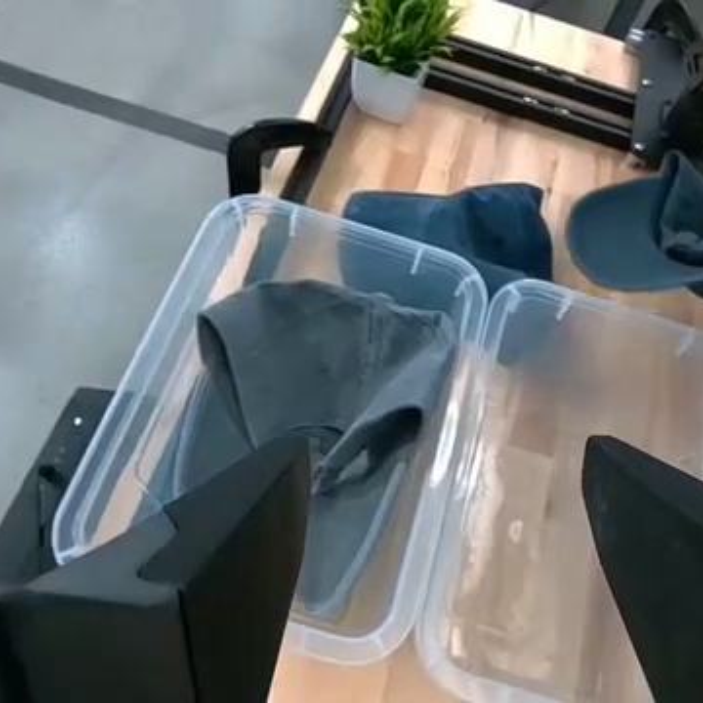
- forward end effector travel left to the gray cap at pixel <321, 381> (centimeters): 33
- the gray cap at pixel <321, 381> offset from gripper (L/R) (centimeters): left: 7
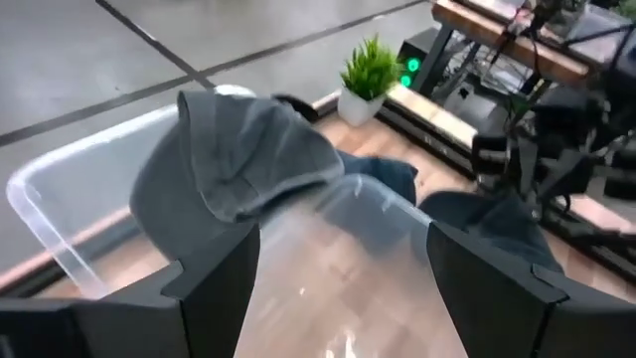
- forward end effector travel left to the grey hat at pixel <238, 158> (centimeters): 27
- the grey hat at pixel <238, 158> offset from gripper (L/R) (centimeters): left: 11
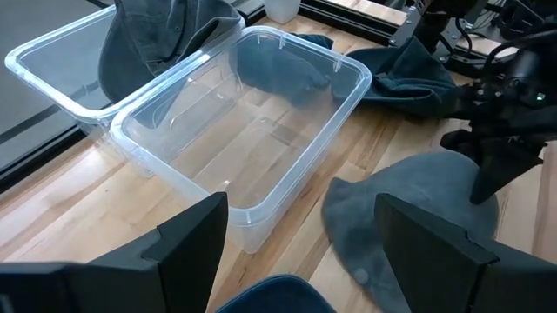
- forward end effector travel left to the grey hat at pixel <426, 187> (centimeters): 22
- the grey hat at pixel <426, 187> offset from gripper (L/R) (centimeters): right: 17
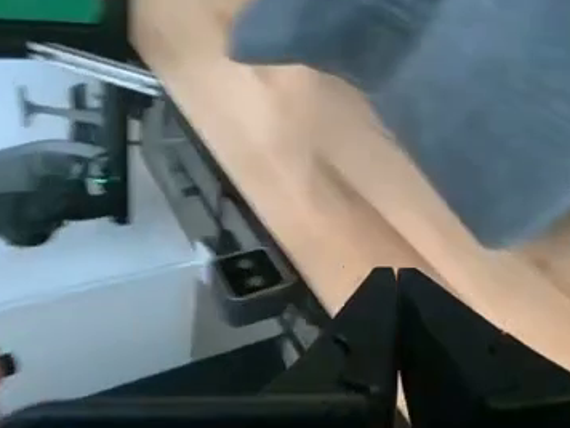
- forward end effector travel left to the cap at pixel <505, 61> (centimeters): 6
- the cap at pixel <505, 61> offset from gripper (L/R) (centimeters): right: 3
